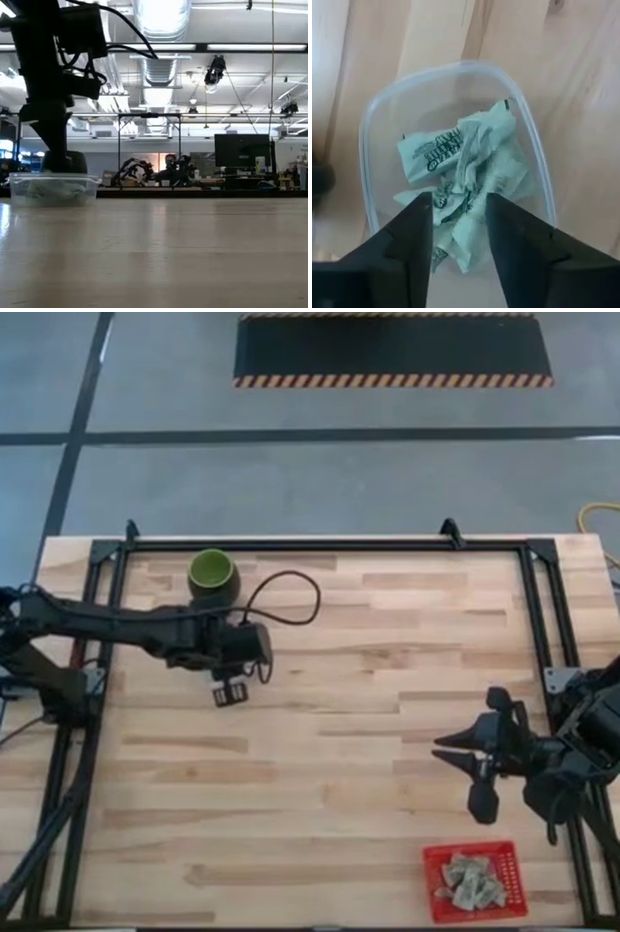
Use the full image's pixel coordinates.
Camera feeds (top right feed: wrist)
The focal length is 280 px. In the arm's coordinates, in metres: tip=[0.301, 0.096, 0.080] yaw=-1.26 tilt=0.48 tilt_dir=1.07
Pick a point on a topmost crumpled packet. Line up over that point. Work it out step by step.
Topmost crumpled packet: at (459, 192)
Where the gripper would land: (482, 189)
Gap right in the image ≈ -0.013 m
Gap up in the image ≈ -0.001 m
Image right, in the arm's axes = (cos(yaw), sin(yaw)) = (cos(-1.26), sin(-1.26)) = (0.306, -0.952)
Image up, in the arm's axes = (-sin(yaw), cos(yaw)) = (0.952, 0.306)
Move = gap right * image right + gap up * image up = -0.013 * (0.306, -0.952) + (-0.001) * (0.952, 0.306) = (-0.005, 0.012) m
Goal = tip + move = (0.301, 0.096) + (-0.005, 0.012) = (0.296, 0.108) m
Length of the move = sqrt((-0.005)^2 + 0.012^2) = 0.013 m
Lined up before moving (within 0.02 m)? 0.013 < 0.02, so yes
